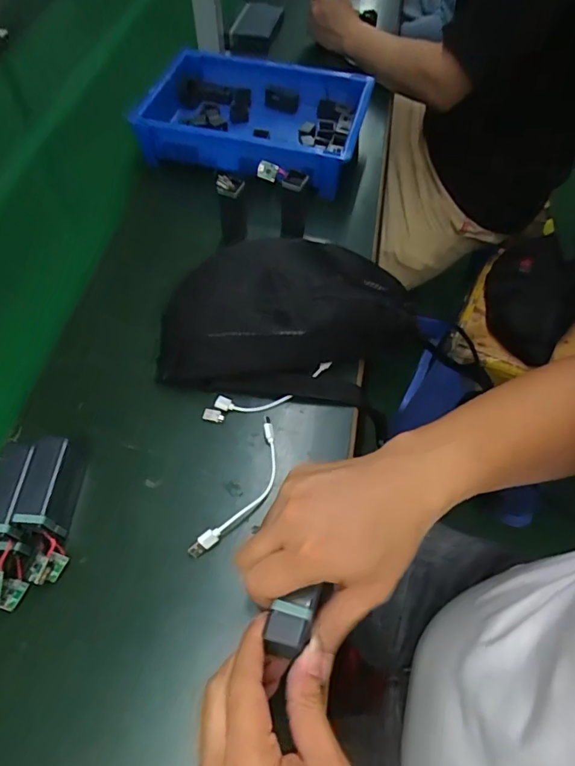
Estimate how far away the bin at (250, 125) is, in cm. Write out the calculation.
Endpoints: (131, 109), (355, 152)
Real size ≈ 33.0 cm
Apparent size = √((355 − 131)² + (152 − 109)²) = 228 px
Focal length ≈ 480 px
Depth = focal length × real size ÷ apparent size = 480 × 33.0 ÷ 228 = 69.5 cm
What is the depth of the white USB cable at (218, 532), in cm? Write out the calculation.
Endpoints: (271, 423), (192, 557)
Real size ≈ 14.3 cm
Apparent size = √((271 − 192)² + (557 − 423)²) = 156 px
Depth = focal length × real size ÷ apparent size = 480 × 14.3 ÷ 156 = 44.0 cm
